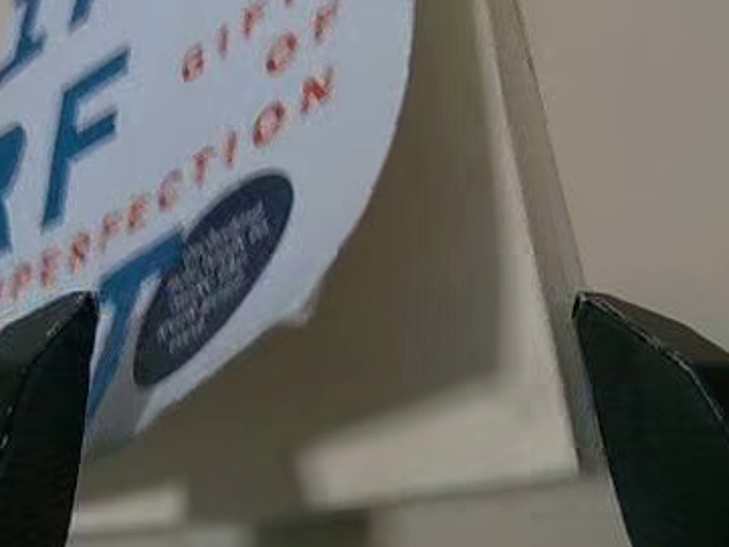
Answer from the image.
[request] How far apart are the surface at (148,148) and the book located at (211,79) in real space, point to point? No need to be exact.
[reply] about 18 mm
[request] How far apart are the surface at (283,291) and the surface at (146,289) in real space, point to point? No need to be exact.
[reply] about 35 mm
[request] How far apart are the surface at (507,196) and the surface at (190,293) in real space, point to point? No need to be exact.
[reply] about 46 mm
[request] How far apart are the surface at (344,447) and the surface at (528,168) in real space, point to point? No need to be exact.
[reply] about 47 mm
[request] Tell me if the surface at (344,447) is beyond 300 mm from the camera. (yes/no)
[reply] no
[request] Find the distance between the book located at (211,79) and the camera. No need to be exact.
[reply] about 138 mm
